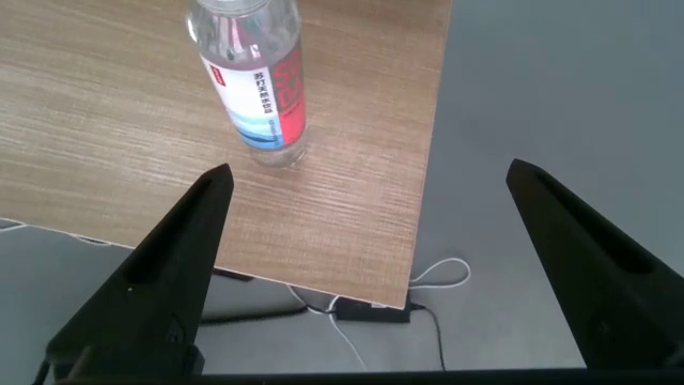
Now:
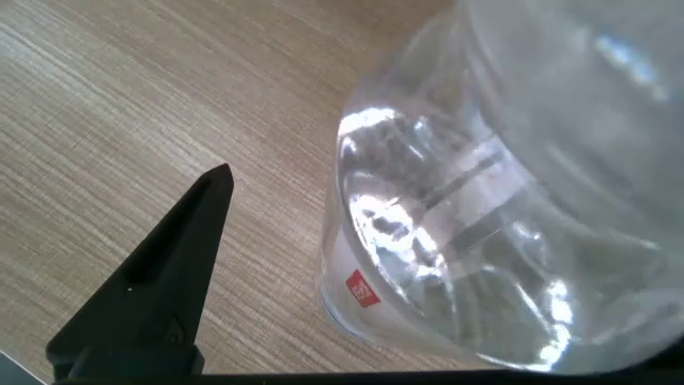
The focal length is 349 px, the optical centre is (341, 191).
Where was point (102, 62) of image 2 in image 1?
[62, 64]
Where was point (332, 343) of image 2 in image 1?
[266, 176]
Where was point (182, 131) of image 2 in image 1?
[133, 90]
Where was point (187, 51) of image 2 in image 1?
[115, 40]
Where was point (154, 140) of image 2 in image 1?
[118, 101]
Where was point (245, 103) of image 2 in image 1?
[166, 61]
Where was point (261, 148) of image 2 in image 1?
[187, 85]
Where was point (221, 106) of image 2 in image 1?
[152, 68]
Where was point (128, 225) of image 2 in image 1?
[123, 153]
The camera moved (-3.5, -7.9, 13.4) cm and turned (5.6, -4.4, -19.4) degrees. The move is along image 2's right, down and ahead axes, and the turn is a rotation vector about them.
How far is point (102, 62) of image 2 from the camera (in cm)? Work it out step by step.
Same point in image 1: (62, 64)
Lens distortion: small
Without the rotation = (62, 64) rotated by (-5.6, 4.4, 19.4) degrees = (159, 33)
Shift in x = 159 − 102 = 57 px
Pixels from centre = 159 − 341 = -182 px
Depth = (focal length × move right − pixels from centre × move ahead) ÷ shift = (349 × (-3.5) − (-182) × 13.4) ÷ 57 = (-1221.5 − (-2438.8)) ÷ 57 = 1217.3 ÷ 57 = 21.4 cm
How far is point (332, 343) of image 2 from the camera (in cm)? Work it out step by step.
Same point in image 1: (266, 176)
Lens distortion: small
Without the rotation = (266, 176) rotated by (-5.6, 4.4, 19.4) degrees = (297, 190)
Shift in y = 190 − 343 = -153 px
Pixels from centre = 190 − 191 = -1 px
Depth = (focal length × move down − pixels from centre × move ahead) ÷ shift = (349 × (-7.9) − (-1) × 13.4) ÷ (-153) = (-2757.1 − (-13.4)) ÷ (-153) = -2743.7 ÷ (-153) = 17.9 cm
